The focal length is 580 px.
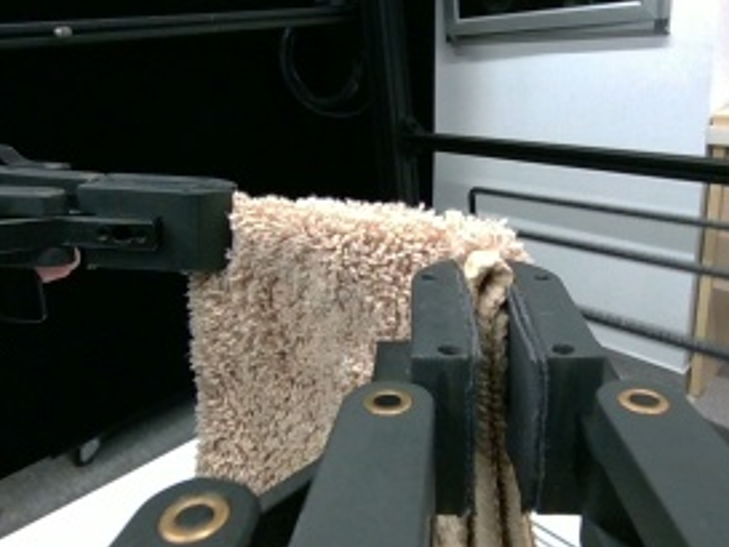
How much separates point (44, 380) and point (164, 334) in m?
0.29

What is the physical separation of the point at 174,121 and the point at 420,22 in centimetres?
63.2

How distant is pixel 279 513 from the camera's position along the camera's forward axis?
0.213 feet

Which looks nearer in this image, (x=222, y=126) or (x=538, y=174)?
(x=222, y=126)

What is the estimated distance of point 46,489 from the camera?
4.986 ft

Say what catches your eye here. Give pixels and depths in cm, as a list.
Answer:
- towel (308, 324): 16.7 cm

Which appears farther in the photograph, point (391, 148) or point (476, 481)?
point (391, 148)

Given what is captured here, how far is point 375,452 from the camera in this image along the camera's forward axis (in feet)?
0.20

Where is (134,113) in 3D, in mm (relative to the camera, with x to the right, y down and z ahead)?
(-481, -340, 1287)

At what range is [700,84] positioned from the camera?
1.15 m

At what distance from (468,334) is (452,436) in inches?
0.55

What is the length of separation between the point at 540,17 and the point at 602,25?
162 mm

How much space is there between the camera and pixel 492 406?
9.3 centimetres

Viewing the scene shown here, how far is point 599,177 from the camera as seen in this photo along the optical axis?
1.43 metres

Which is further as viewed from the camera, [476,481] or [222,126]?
[222,126]

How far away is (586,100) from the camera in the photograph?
1362 mm

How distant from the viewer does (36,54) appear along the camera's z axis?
114.6cm

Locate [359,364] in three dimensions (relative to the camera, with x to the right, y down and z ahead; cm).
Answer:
(-0.1, 2.4, 15.5)
